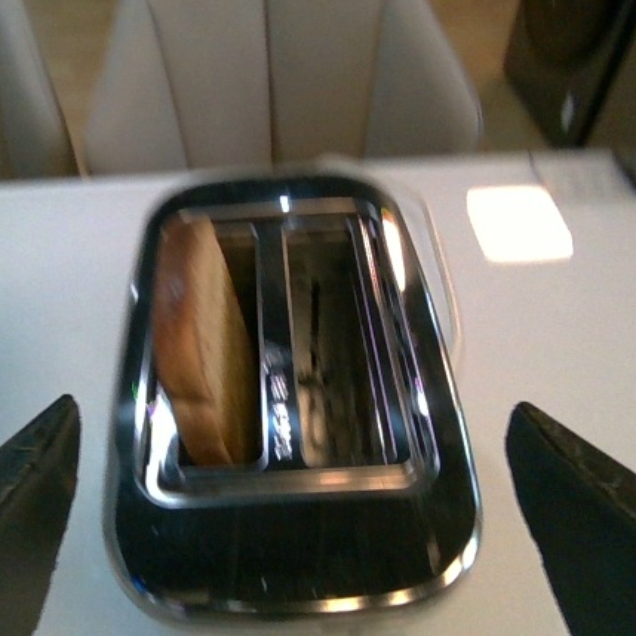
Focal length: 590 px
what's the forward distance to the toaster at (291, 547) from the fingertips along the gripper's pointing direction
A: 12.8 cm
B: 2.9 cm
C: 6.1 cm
C
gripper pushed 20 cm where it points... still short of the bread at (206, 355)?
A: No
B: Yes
A
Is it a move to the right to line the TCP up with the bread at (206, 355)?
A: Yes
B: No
B
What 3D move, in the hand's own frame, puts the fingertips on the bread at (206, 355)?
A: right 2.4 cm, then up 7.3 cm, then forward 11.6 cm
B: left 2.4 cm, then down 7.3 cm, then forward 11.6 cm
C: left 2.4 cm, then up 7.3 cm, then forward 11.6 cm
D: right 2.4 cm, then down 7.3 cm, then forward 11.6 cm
B
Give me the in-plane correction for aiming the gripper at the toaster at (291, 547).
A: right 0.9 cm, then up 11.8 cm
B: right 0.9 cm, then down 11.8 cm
B
